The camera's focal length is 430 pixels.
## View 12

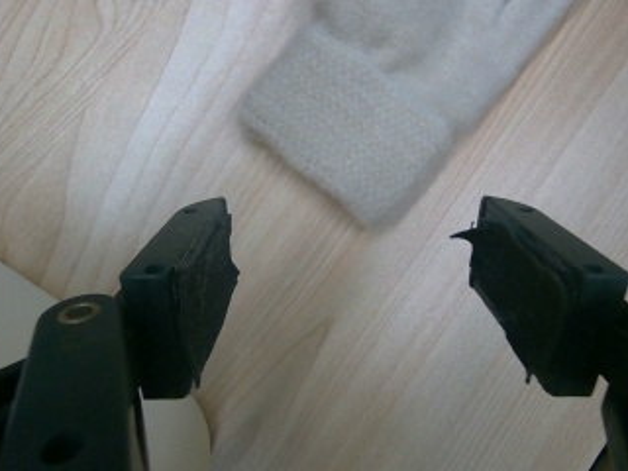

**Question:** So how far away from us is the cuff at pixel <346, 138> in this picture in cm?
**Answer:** 16 centimetres

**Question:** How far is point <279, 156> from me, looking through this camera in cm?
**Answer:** 17 centimetres

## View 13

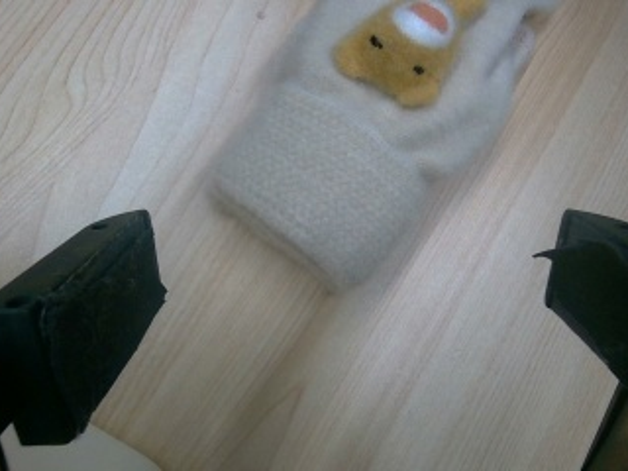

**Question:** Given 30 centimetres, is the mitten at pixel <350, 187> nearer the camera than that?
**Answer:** yep

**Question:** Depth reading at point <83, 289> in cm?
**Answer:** 7 centimetres

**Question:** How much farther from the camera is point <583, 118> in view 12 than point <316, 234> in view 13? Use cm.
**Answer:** 3 centimetres

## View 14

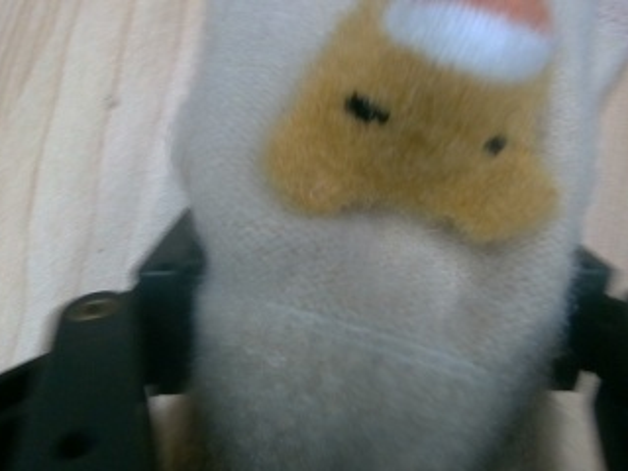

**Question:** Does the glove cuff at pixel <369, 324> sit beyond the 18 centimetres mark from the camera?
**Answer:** nope

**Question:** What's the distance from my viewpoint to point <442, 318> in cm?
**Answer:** 8 centimetres

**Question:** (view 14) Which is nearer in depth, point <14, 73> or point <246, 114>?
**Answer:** point <246, 114>

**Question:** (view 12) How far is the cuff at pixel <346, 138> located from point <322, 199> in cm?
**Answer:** 3 centimetres

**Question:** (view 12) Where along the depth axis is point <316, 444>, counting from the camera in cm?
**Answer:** 17 centimetres

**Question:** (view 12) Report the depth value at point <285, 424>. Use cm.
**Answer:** 17 centimetres

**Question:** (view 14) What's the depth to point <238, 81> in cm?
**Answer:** 9 centimetres

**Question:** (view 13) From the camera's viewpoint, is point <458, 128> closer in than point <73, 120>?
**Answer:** yep

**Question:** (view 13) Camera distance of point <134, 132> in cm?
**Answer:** 19 centimetres

